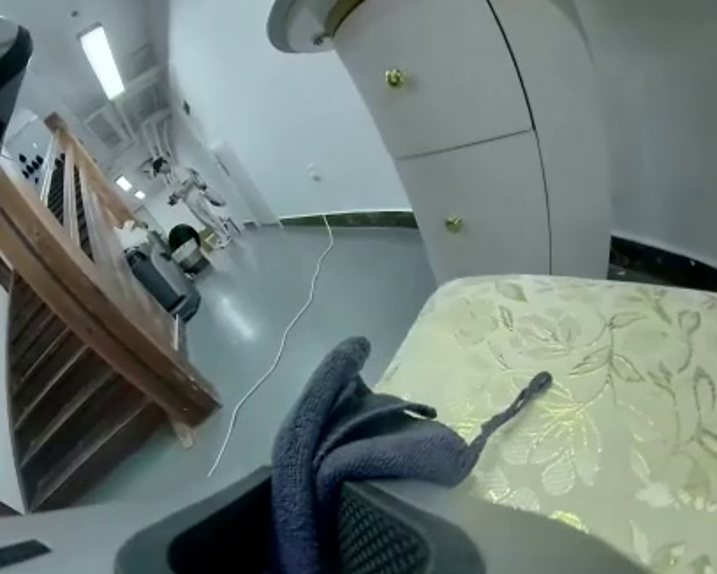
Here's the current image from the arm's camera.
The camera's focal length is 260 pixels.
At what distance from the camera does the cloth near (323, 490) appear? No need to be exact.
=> 3 inches.
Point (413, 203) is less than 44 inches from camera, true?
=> Yes.
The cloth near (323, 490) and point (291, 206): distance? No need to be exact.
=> 96 inches.
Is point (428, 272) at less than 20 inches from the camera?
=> No.
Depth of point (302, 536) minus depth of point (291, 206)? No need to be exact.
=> -88 inches.
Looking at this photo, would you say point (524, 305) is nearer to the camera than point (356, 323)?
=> Yes.
